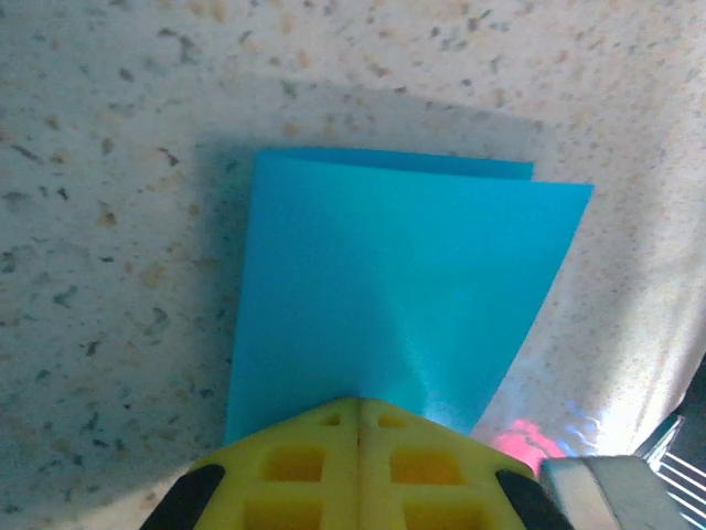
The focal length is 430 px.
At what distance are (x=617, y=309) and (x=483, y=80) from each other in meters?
0.185

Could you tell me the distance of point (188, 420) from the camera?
8.3 centimetres

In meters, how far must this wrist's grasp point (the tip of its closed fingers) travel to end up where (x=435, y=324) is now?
0.029

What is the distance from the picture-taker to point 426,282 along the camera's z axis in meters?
0.095

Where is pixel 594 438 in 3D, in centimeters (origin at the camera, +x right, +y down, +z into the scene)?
(17.4, 12.6, 30.8)

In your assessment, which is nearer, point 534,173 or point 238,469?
point 238,469

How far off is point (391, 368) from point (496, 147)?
0.209 feet

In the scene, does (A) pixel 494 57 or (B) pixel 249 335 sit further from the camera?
(A) pixel 494 57

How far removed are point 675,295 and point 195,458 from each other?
345 mm

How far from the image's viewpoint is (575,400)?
0.791 ft

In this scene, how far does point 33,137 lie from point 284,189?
34mm

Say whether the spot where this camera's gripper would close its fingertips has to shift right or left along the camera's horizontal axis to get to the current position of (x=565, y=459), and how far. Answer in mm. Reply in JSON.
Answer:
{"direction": "right", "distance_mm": 47}

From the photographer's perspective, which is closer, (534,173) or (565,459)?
(565,459)

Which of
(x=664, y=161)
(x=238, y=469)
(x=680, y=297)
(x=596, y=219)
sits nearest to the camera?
(x=238, y=469)

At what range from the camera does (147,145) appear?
2.42 inches

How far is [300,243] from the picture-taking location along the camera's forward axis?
0.076 meters

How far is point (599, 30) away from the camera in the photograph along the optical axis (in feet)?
0.406

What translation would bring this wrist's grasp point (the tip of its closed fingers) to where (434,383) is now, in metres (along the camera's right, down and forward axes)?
(0.020, -0.003, 0.020)

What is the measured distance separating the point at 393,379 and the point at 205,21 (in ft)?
0.264

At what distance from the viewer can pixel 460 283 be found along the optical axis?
0.101 meters

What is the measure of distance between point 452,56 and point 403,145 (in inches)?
0.86

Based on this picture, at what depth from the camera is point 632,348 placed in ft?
0.925

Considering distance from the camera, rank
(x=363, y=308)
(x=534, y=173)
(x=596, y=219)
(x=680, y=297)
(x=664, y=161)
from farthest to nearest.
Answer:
(x=680, y=297), (x=664, y=161), (x=596, y=219), (x=534, y=173), (x=363, y=308)

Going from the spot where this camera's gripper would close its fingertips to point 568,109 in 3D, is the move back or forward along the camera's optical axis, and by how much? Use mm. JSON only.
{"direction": "forward", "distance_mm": 35}

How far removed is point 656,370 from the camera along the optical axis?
0.365 metres

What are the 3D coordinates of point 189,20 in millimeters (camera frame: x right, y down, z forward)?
(-23, -34, 59)

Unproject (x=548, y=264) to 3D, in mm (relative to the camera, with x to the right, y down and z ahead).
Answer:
(53, 0, 116)
